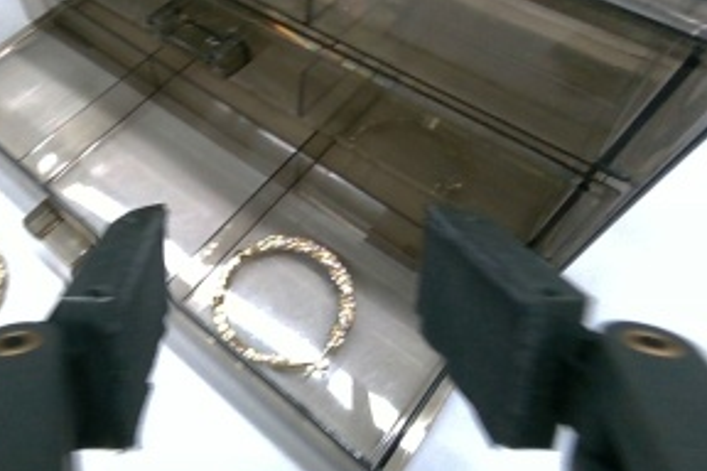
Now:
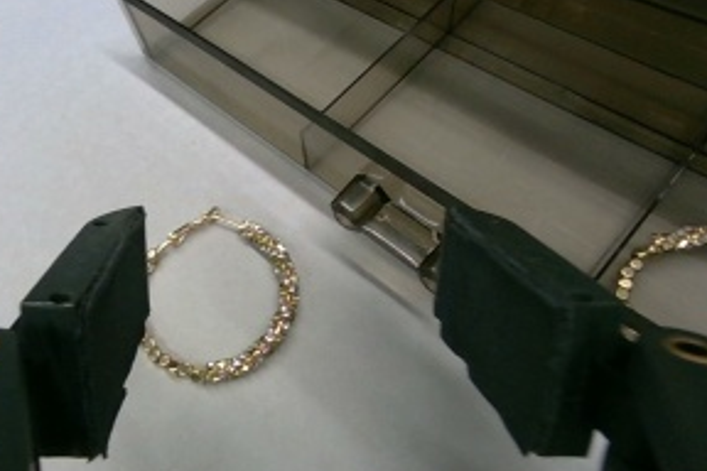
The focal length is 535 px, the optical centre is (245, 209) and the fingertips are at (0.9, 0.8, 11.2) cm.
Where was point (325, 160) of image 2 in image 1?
[31, 190]
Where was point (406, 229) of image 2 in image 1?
[68, 240]
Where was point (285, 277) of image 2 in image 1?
out of view
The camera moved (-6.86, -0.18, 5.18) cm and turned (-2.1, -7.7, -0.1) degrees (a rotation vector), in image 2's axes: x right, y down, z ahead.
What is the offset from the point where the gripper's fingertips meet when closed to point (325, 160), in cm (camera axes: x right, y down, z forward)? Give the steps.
Match in image 1: (31, 190)
Lens distortion: small
Corrected for the turn = (31, 190) rotated by (2.1, 7.7, 0.1) degrees = (110, 171)
Parallax in x = 110 - 325 = -215 px
Pixels from centre = 110 - 245 = -135 px
Depth = (focal length × move right - pixels from centre × move ahead) / parallax = (535 × (-6.86) - (-135) × 5.18) / (-215) = (-3670.1 - (-699.3)) / (-215) = -2970.8 / (-215) = 13.8 cm
Right of the camera = (x - centre x) × depth / focal length = (325 - 245) × 13.8 / 535 = 2.1 cm
Down from the camera = (y - centre y) × depth / focal length = (160 - 209) × 13.8 / 535 = -1.3 cm
Offset = (right, down, depth) - fingertips = (2.1, -1.3, 13.8) - (0.9, 0.8, 11.2) = (1.2, -2.1, 2.6) cm
Between the fingers? no
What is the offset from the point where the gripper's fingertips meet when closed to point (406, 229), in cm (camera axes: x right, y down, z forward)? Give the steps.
Match in image 1: (68, 240)
Lens distortion: small
Corrected for the turn = (68, 240) rotated by (2.1, 7.7, 0.1) degrees = (145, 219)
Parallax in x = 145 - 406 = -261 px
Pixels from centre = 145 - 245 = -100 px
Depth = (focal length × move right - pixels from centre × move ahead) / parallax = (535 × (-6.86) - (-100) × 5.18) / (-261) = (-3670.1 - (-518)) / (-261) = -3152.1 / (-261) = 12.1 cm
Right of the camera = (x - centre x) × depth / focal length = (406 - 245) × 12.1 / 535 = 3.6 cm
Down from the camera = (y - centre y) × depth / focal length = (229 - 209) × 12.1 / 535 = 0.5 cm
Offset = (right, down, depth) - fingertips = (3.6, 0.5, 12.1) - (0.9, 0.8, 11.2) = (2.7, -0.3, 0.9) cm
Between the fingers? maybe
